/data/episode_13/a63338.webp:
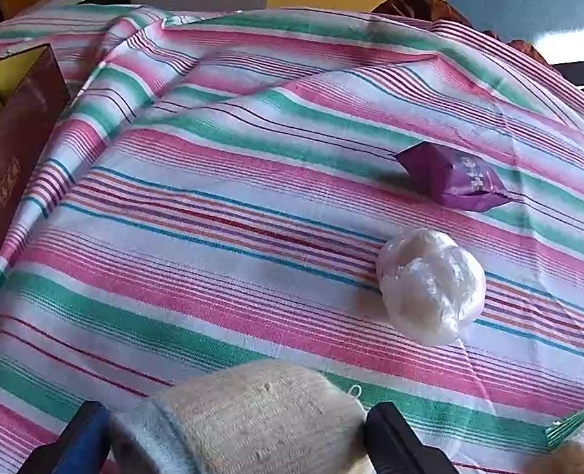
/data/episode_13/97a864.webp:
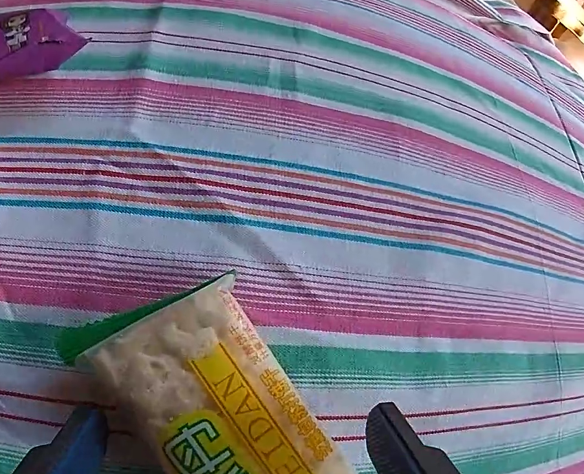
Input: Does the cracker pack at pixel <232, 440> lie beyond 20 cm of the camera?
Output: no
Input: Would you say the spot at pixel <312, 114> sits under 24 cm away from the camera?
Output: yes
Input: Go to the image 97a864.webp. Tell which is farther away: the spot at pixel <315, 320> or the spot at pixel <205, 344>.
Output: The spot at pixel <315, 320> sits farther back.
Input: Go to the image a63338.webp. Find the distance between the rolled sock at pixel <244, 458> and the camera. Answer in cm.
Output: Close to 8.7 cm.
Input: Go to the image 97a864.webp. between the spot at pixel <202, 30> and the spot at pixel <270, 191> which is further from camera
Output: The spot at pixel <202, 30> is further away.
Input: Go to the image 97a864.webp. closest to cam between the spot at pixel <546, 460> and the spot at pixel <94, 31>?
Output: Pretty sure it's the spot at pixel <546, 460>.
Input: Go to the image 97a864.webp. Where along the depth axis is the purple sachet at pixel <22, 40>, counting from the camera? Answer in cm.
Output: 12.6 cm.
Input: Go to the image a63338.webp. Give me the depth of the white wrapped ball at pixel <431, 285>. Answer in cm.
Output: I'd estimate 14.4 cm.
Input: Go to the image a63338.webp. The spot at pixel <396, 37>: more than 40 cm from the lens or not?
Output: no
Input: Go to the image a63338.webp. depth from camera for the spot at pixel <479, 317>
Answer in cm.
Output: Close to 18.1 cm.
